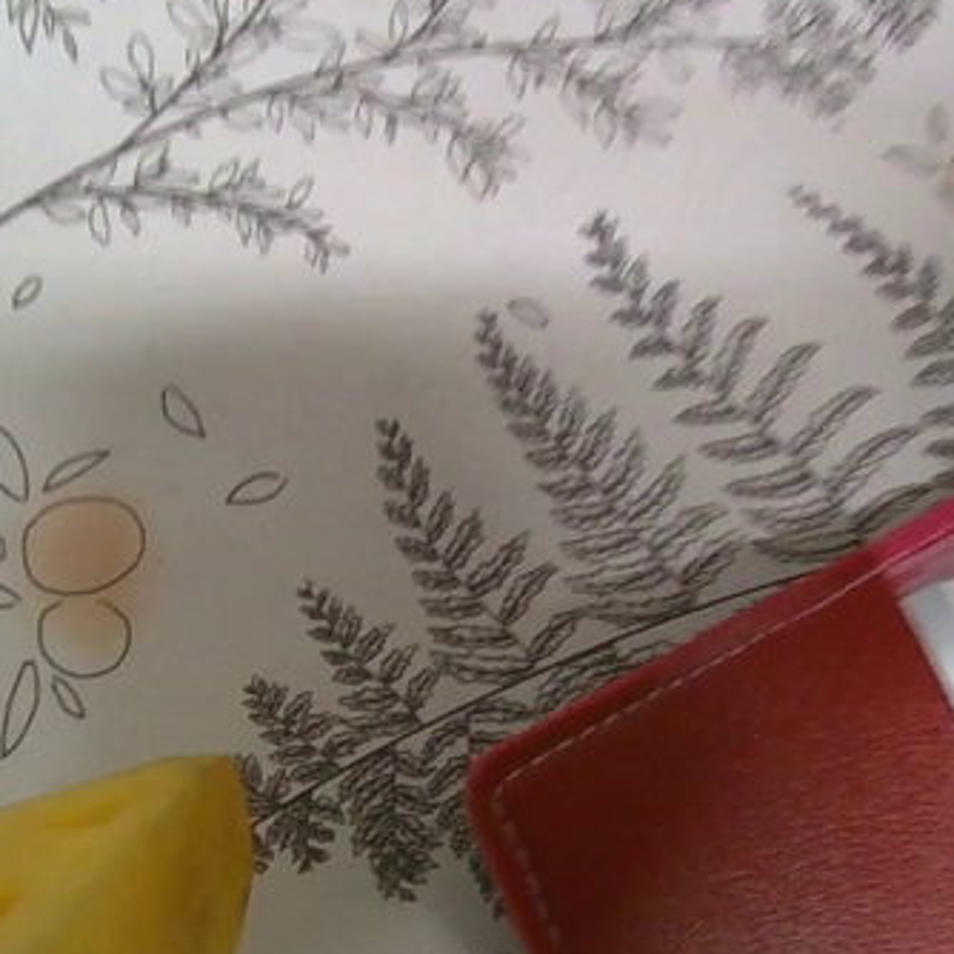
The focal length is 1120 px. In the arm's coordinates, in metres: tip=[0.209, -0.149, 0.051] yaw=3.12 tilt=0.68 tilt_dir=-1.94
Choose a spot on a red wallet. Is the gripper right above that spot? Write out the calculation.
Red wallet: pixel (738, 841)
Spot straight below the gripper: (540, 746)
Offset right in the picture ~ 0.024 m
Offset up in the picture ~ -0.012 m
Picture right, in the arm's axes = (cos(yaw), sin(yaw)) = (cos(3.12), sin(3.12)) = (-1.000, 0.022)
Picture up, in the arm's axes = (-sin(yaw), cos(yaw)) = (-0.022, -1.000)
Move = offset right * picture right + offset up * picture up = 0.024 * (-1.000, 0.022) + (-0.012) * (-0.022, -1.000) = (-0.024, 0.013) m
New position = tip + move = (0.209, -0.149) + (-0.024, 0.013) = (0.185, -0.136) m
Length of the move = sqrt((-0.024)**2 + 0.013**2) = 0.027 m
Lined up (within 0.02 m)? 0.027 >= 0.02, so no
